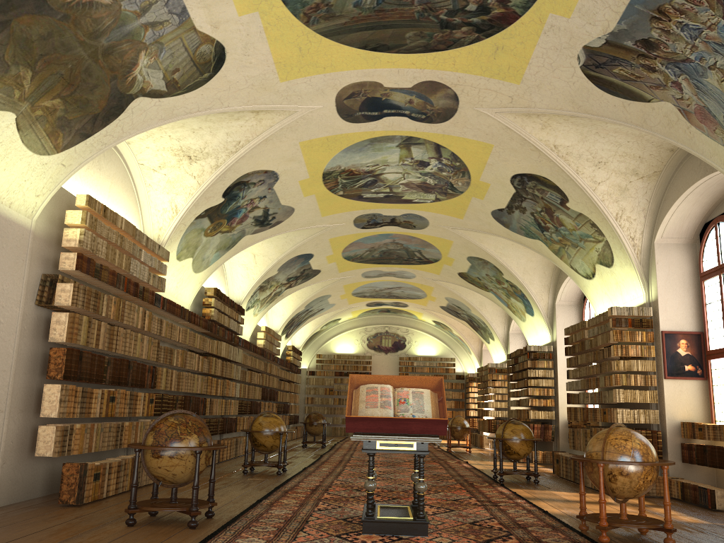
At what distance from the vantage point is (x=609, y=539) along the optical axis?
7.58m

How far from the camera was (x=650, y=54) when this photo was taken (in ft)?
29.3

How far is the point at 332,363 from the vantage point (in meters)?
38.1

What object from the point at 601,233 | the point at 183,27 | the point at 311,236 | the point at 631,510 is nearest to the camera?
the point at 183,27

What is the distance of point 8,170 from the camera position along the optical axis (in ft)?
28.3

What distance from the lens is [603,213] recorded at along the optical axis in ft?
44.5

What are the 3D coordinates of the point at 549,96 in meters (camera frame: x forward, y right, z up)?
(11.03, 3.29, 3.30)

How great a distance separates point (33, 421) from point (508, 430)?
32.1 ft

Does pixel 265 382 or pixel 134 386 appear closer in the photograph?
pixel 134 386

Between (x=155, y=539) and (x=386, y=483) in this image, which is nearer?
(x=155, y=539)

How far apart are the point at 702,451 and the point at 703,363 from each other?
79.6 inches

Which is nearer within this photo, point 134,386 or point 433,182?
point 134,386

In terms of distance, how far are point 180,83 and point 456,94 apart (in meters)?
5.04

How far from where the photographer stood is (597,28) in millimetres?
8971

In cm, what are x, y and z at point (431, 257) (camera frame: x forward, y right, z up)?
(2397, 266, 101)

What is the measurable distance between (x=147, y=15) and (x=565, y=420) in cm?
1735

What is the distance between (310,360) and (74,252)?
95.6 feet

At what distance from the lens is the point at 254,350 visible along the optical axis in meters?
23.3

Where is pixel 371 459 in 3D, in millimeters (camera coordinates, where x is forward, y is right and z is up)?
(7852, 120, -2203)

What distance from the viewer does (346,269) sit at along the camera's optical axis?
86.1 feet

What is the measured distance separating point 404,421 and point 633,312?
7742mm

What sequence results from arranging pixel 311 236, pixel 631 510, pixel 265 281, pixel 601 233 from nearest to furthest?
pixel 631 510 → pixel 601 233 → pixel 311 236 → pixel 265 281

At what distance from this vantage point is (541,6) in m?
8.95
